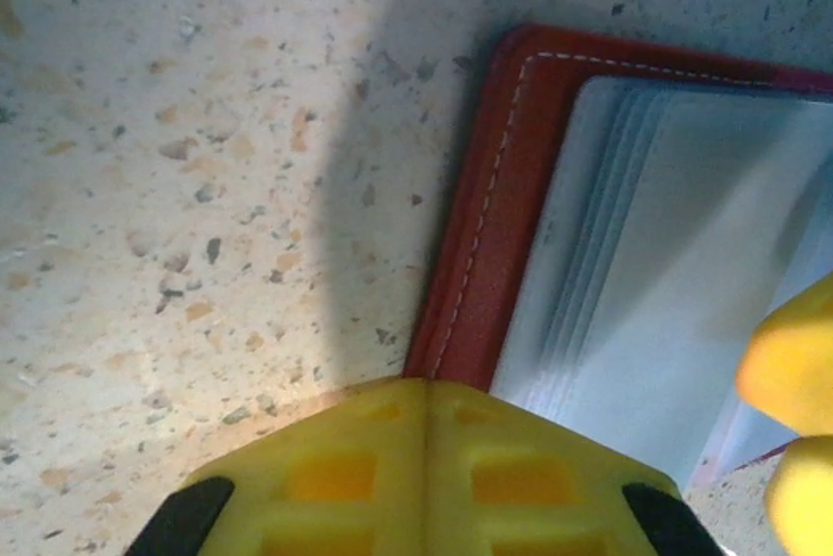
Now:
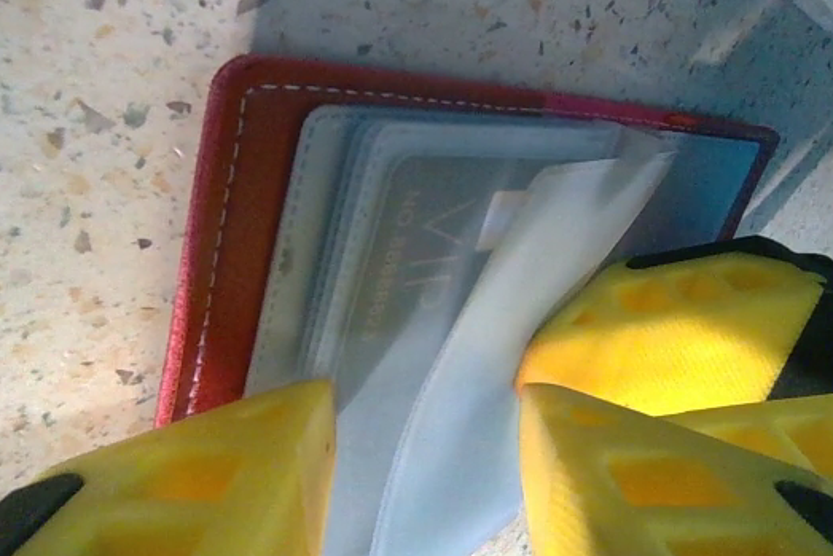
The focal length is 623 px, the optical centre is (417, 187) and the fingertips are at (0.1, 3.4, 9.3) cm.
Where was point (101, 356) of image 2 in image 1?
[366, 313]
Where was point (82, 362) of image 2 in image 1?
[351, 318]
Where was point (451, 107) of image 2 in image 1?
[696, 79]
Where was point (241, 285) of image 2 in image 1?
[503, 252]
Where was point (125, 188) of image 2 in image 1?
[408, 143]
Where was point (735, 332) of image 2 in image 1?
out of view
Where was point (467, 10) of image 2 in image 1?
out of view
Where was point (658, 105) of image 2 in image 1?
out of view
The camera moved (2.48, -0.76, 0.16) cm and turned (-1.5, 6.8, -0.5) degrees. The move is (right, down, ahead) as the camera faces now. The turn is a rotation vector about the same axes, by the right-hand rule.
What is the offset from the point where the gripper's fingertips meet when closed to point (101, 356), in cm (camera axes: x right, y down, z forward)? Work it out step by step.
Same point in image 1: (366, 313)
Lens distortion: small
With the camera's turn undone = (366, 313) rotated by (1.5, -6.8, 0.5) degrees = (290, 297)
Shift in x = 290 − 101 = 189 px
Pixels from centre = 290 − 417 = -127 px
Depth = (focal length × move right − pixels from centre × move ahead) ÷ shift = (623 × 2.48 − (-127) × 0.16) ÷ 189 = (1545.04 − (-20.32)) ÷ 189 = 1565.36 ÷ 189 = 8.3 cm
Right of the camera = (x − centre x) × depth ÷ focal length = (101 − 417) × 8.3 ÷ 623 = -4.2 cm
Down from the camera = (y − centre y) × depth ÷ focal length = (356 − 187) × 8.3 ÷ 623 = 2.3 cm
From the fingertips = (right, down, depth) − fingertips = (-4.2, 2.3, 8.3) − (0.1, 3.4, 9.3) = (-4.3, -1.1, -1.0) cm
Would the fingertips close on that exact spot? maybe
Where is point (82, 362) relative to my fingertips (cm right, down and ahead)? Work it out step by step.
Same point in image 1: (351, 318)
Lens distortion: small
With the camera's turn undone = (351, 318) rotated by (1.5, -6.8, 0.5) degrees = (274, 303)
Shift in x = 274 − 82 = 192 px
Pixels from centre = 274 − 417 = -143 px
Depth = (focal length × move right − pixels from centre × move ahead) ÷ shift = (623 × 2.48 − (-143) × 0.16) ÷ 192 = (1545.04 − (-22.88)) ÷ 192 = 1567.92 ÷ 192 = 8.2 cm
Right of the camera = (x − centre x) × depth ÷ focal length = (82 − 417) × 8.2 ÷ 623 = -4.4 cm
Down from the camera = (y − centre y) × depth ÷ focal length = (362 − 187) × 8.2 ÷ 623 = 2.3 cm
From the fingertips = (right, down, depth) − fingertips = (-4.4, 2.3, 8.2) − (0.1, 3.4, 9.3) = (-4.5, -1.1, -1.1) cm
Would the fingertips close on that exact spot? maybe
